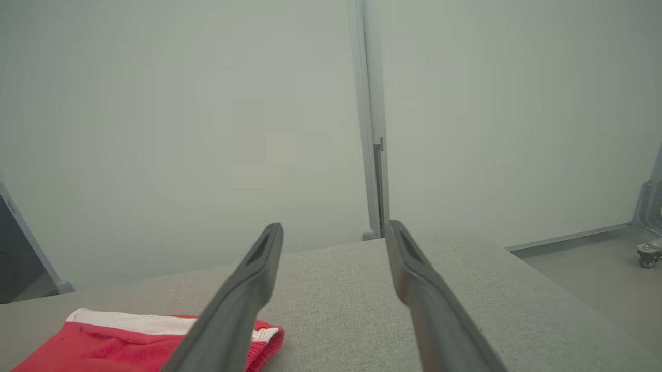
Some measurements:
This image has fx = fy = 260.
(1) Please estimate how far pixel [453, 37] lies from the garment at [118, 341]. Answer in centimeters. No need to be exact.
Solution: 84cm.
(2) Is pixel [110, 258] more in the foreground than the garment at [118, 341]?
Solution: No.
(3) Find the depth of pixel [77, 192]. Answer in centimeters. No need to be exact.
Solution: 63cm.
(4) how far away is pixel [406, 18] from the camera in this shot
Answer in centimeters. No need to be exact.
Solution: 61cm.
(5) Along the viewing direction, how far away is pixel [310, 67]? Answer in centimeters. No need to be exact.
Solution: 61cm.
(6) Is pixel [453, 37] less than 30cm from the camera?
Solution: No.
